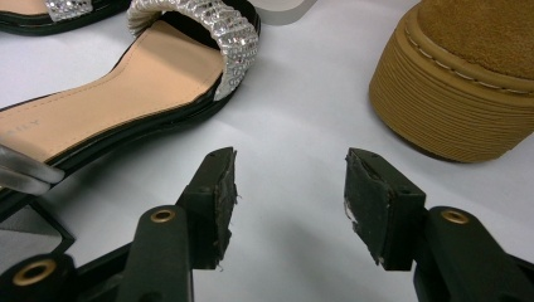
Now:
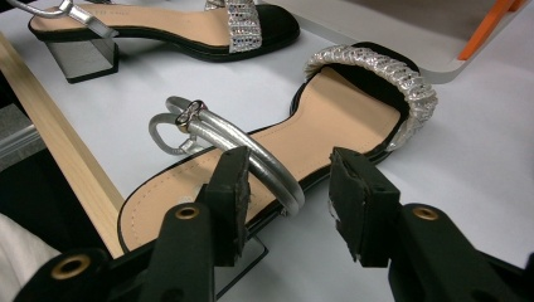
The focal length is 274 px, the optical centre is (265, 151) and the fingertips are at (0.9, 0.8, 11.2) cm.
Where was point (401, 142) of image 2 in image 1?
[225, 88]
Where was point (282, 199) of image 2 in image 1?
[11, 182]
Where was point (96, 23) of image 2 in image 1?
out of view
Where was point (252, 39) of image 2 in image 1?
[76, 2]
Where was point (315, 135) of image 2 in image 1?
[123, 94]
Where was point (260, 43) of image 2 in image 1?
[89, 6]
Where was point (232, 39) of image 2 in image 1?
[48, 3]
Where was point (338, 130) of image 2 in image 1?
[158, 86]
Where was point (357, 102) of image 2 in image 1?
[186, 53]
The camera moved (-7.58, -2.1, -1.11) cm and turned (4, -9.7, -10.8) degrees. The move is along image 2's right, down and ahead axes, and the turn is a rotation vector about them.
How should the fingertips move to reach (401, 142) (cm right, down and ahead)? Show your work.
In image 1: (225, 88)
Lens distortion: small
With the camera's turn undone = (225, 88) rotated by (-4, 9.7, 10.8) degrees = (282, 106)
Parallax in x = 282 - 401 = -119 px
Pixels from centre = 282 - 265 = 17 px
Depth = (focal length * move right - pixels from centre * move ahead) / parallax = (274 * (-7.58) - 17 * (-1.11)) / (-119) = (-2076.92 - (-18.87)) / (-119) = -2058.05 / (-119) = 17.3 cm
Right of the camera = (x - centre x) * depth / focal length = (401 - 265) * 17.3 / 274 = 8.6 cm
Down from the camera = (y - centre y) * depth / focal length = (142 - 151) * 17.3 / 274 = -0.6 cm
Offset = (right, down, depth) - fingertips = (8.6, -0.6, 17.3) - (0.9, 0.8, 11.2) = (7.7, -1.4, 6.1) cm
Is that point where the fingertips would close? no
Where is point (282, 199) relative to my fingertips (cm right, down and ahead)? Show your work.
In image 1: (11, 182)
Lens distortion: too large to triangulate
Estimated depth ≈ 9.4 cm
Right of the camera = (x - centre x) * depth / focal length = (282 - 265) * 9.4 / 274 = 0.6 cm
Down from the camera = (y - centre y) * depth / focal length = (199 - 151) * 9.4 / 274 = 1.6 cm
Offset = (right, down, depth) - fingertips = (0.6, 1.6, 9.4) - (0.9, 0.8, 11.2) = (-0.3, 0.8, -1.8) cm
Is that point where the fingertips would close? yes
